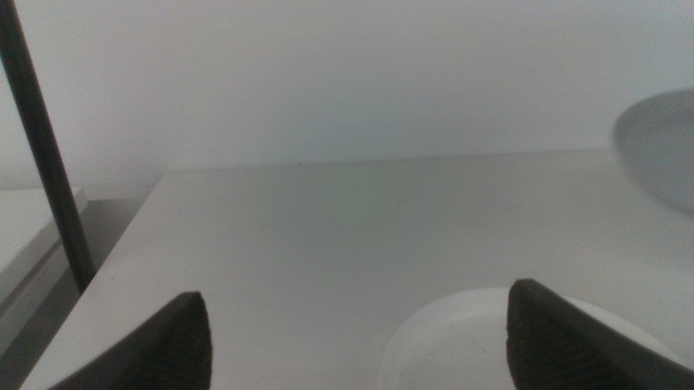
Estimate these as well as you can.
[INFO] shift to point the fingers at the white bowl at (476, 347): Right 84 millimetres / down 150 millimetres
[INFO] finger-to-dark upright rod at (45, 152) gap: 375 millimetres
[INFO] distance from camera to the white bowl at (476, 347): 337 millimetres
